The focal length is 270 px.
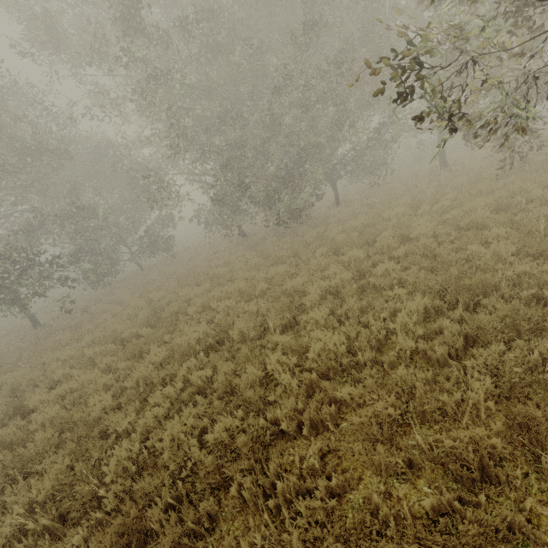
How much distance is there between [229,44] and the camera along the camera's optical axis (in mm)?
11586

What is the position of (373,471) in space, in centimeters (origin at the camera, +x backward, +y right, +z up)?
(-306, 111, -221)

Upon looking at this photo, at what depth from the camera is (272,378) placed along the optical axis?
208 inches

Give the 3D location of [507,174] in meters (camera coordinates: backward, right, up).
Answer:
(-10.41, 8.87, 3.79)

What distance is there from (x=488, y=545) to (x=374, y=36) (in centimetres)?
1702

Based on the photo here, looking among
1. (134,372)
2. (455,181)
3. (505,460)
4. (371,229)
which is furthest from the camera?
(455,181)

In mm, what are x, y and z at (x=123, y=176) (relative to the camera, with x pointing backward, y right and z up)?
(-20438, -11209, 7249)

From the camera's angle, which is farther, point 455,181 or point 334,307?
point 455,181

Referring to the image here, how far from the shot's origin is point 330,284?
23.3 feet

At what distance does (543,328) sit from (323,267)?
5631 mm

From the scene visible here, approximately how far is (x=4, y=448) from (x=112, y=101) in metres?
14.5

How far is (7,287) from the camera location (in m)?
12.3

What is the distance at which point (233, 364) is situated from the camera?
529 cm

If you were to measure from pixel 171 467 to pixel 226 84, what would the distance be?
649 inches

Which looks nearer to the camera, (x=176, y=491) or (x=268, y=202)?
(x=176, y=491)

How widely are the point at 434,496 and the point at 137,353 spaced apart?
7112 millimetres

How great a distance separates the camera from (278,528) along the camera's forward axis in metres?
2.87

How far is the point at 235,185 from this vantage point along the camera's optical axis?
13.6m

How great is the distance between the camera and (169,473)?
12.6 ft

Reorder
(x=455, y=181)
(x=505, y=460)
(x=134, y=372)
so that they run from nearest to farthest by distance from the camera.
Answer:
(x=505, y=460), (x=134, y=372), (x=455, y=181)

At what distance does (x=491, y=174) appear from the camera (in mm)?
11492

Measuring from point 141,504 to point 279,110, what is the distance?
1502 centimetres

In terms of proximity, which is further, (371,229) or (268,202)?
(268,202)
